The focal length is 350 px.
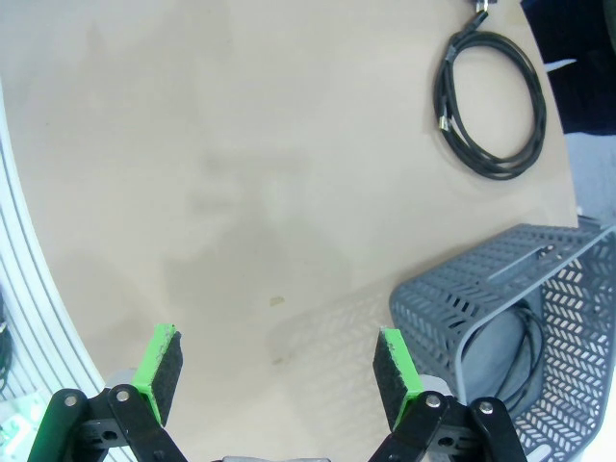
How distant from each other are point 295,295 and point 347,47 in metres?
0.229

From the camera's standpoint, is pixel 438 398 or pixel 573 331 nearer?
pixel 438 398

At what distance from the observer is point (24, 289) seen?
14.79 inches

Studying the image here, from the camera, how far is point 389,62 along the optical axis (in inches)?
11.53

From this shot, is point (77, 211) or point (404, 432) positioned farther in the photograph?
point (77, 211)

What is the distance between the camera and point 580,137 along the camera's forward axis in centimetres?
146.3

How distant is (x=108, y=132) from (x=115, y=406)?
0.250m

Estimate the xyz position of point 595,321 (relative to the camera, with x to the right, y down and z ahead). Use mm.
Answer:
(319, 92, 287)

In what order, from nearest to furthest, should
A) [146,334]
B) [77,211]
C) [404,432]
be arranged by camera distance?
1. [404,432]
2. [77,211]
3. [146,334]

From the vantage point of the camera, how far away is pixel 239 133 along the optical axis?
276 mm

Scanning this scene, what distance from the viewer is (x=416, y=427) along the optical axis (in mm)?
77

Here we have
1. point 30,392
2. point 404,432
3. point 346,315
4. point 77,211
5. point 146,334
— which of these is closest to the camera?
point 404,432

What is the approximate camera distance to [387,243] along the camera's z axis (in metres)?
0.317

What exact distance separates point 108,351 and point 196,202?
0.536 feet

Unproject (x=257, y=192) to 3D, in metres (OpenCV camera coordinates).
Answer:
(-0.042, -0.038, 0.286)

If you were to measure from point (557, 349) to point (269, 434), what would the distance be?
14.62 inches

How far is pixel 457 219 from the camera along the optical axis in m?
0.330

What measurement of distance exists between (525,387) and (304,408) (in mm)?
314

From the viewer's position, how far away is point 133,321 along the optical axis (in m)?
0.277

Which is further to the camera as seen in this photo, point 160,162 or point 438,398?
point 160,162

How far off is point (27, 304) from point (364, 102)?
0.507 metres

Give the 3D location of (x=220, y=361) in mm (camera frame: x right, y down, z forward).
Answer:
(-80, 111, 299)

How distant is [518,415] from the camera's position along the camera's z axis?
397 millimetres
